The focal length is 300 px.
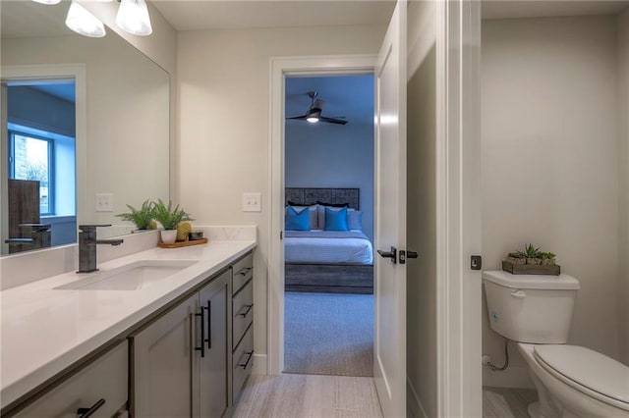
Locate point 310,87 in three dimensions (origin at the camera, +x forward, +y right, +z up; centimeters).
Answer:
(377, -6, 154)

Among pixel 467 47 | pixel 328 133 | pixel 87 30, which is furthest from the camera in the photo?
pixel 328 133

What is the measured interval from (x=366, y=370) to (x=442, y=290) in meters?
1.22

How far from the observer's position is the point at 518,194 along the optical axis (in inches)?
73.6

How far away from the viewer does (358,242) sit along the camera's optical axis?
12.6 ft

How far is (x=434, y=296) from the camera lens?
1285mm

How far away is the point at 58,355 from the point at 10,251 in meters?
0.74

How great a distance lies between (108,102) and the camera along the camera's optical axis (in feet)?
4.85

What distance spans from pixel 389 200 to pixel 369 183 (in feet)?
14.5

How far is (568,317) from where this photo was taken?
165cm

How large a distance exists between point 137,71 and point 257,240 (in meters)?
1.25

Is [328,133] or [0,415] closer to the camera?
[0,415]

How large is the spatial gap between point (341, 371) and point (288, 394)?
16.9 inches

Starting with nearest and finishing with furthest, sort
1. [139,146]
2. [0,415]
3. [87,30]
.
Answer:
[0,415] < [87,30] < [139,146]

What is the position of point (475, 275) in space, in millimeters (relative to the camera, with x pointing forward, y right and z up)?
(1113, 603, -249)

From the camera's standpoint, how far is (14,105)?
101 centimetres

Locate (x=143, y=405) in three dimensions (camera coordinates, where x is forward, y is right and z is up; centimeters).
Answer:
(80, -46, -53)

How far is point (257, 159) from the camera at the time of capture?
2059 millimetres

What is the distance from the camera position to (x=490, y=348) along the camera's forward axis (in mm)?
1916

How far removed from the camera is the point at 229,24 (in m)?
2.01

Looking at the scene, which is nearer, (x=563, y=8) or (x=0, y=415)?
(x=0, y=415)

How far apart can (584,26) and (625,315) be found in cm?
180

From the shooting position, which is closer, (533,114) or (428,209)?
(428,209)
